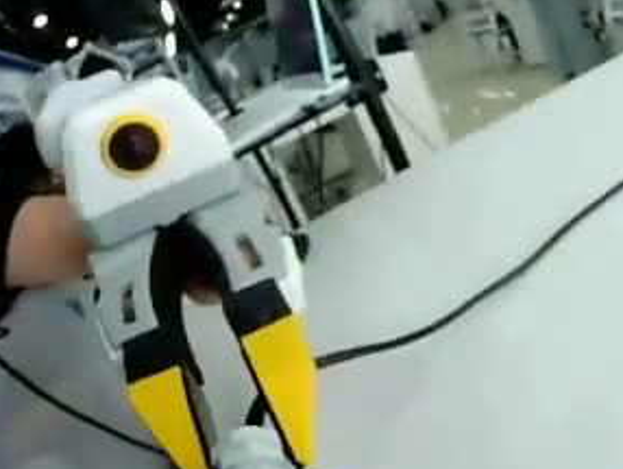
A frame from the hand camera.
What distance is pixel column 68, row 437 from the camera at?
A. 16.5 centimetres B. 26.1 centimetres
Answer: B
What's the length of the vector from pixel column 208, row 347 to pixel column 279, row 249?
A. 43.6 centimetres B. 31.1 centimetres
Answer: B
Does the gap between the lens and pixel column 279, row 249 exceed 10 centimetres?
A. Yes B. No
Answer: A
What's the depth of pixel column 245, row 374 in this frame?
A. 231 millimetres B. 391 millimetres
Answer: B
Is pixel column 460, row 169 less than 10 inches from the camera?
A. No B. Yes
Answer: A
